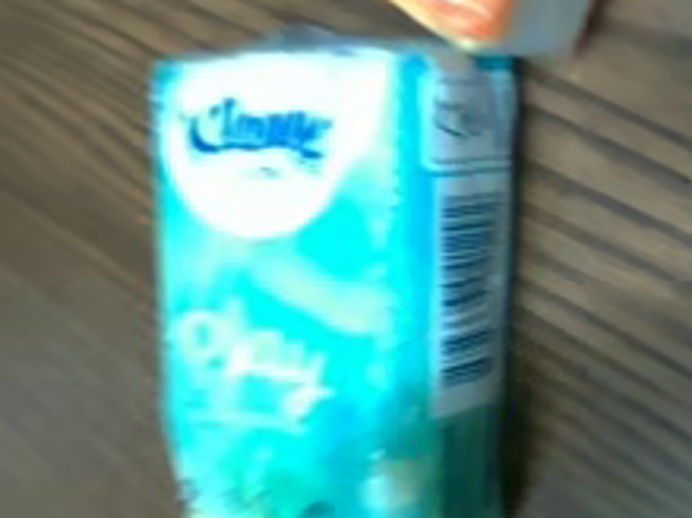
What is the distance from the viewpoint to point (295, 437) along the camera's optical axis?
0.473 ft

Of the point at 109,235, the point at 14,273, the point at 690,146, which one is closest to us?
the point at 690,146

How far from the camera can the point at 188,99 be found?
0.151 metres

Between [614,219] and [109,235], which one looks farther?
[109,235]

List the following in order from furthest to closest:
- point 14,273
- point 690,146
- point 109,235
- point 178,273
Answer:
point 14,273 → point 109,235 → point 178,273 → point 690,146

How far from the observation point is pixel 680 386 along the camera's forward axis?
0.135 meters

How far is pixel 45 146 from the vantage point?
0.221 metres

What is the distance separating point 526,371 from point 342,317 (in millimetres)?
31

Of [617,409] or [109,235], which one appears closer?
[617,409]

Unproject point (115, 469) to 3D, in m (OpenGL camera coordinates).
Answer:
(-0.049, -0.045, -0.221)

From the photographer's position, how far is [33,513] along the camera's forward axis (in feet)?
0.801

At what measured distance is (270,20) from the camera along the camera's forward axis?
17.4 cm

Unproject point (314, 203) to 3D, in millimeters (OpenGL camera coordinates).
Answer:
(-4, 7, -138)

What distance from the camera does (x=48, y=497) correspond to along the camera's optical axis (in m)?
0.239

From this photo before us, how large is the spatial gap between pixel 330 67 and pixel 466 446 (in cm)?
5.5

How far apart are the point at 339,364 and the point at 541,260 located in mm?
33

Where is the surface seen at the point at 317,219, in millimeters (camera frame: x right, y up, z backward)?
(-4, 5, -138)

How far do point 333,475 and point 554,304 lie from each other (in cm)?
3.9

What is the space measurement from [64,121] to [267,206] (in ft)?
0.294

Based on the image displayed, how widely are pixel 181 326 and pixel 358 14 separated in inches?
2.21

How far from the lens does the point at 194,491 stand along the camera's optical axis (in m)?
0.157

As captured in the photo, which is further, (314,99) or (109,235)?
(109,235)

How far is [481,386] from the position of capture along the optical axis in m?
0.144
